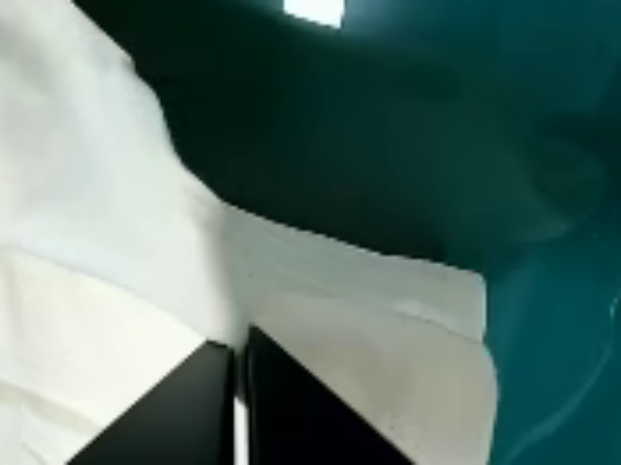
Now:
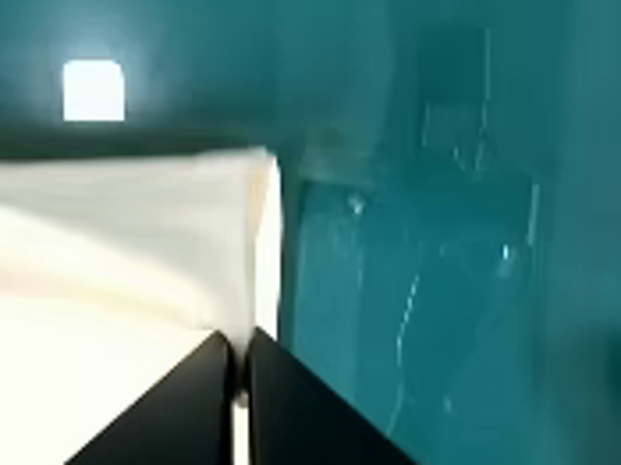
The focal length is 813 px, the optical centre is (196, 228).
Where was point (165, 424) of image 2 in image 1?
on the gripper
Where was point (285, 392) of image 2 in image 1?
on the gripper
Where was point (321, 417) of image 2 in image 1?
on the gripper
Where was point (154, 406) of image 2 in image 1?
on the gripper
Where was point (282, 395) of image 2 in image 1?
on the gripper
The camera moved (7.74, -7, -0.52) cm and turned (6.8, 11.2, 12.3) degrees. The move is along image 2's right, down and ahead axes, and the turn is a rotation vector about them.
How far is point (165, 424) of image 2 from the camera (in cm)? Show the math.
Match in image 1: it moves with the camera, so can't triangulate
Estimated depth ≈ 12.1 cm
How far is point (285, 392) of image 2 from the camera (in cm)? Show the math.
Match in image 1: it moves with the camera, so can't triangulate
Estimated depth ≈ 13.3 cm
